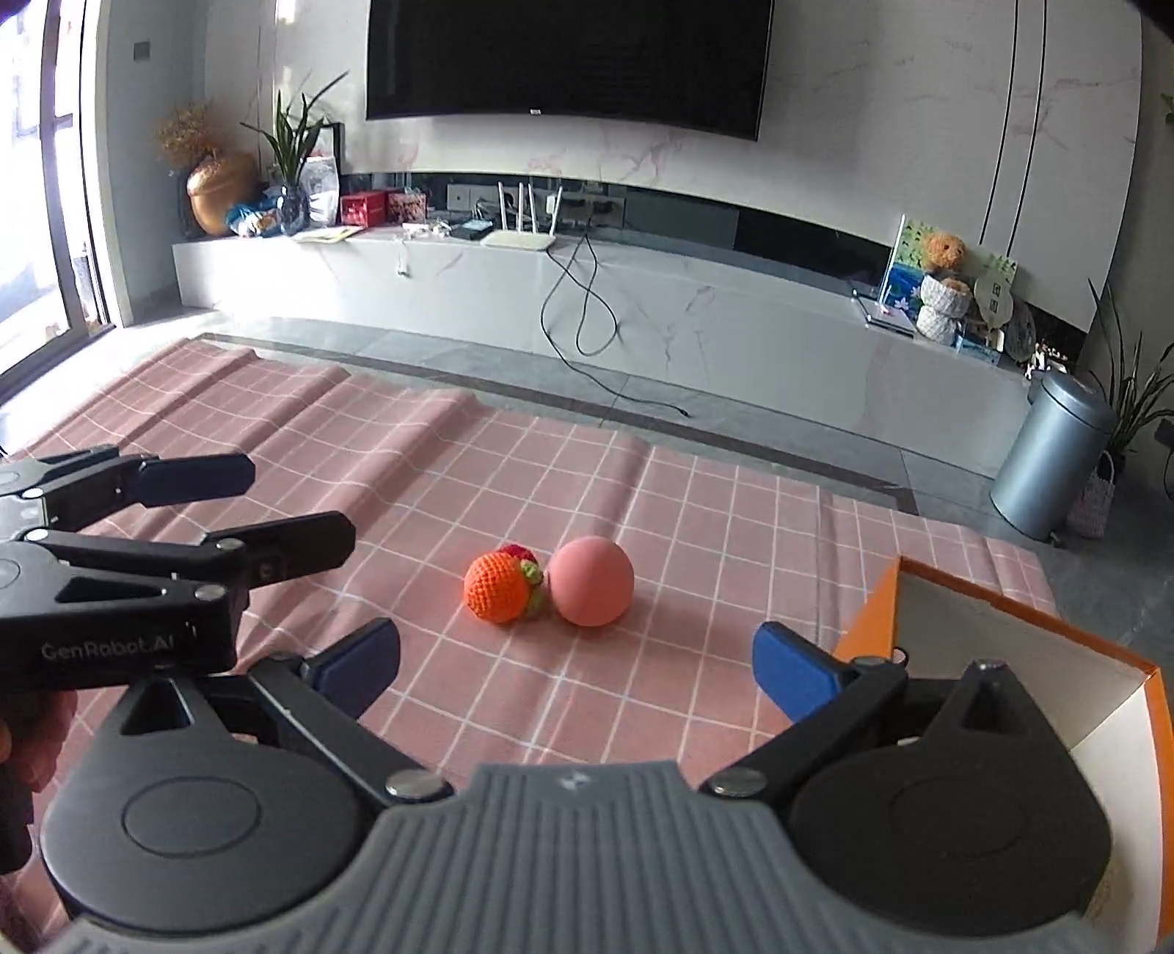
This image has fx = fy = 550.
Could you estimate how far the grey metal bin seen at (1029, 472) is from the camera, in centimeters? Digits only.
104.9
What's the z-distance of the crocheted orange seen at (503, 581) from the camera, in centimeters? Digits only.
31.6
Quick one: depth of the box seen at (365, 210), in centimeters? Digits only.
161.7
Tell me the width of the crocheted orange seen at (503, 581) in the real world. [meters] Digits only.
0.049
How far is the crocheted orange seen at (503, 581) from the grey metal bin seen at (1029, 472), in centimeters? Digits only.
139.2
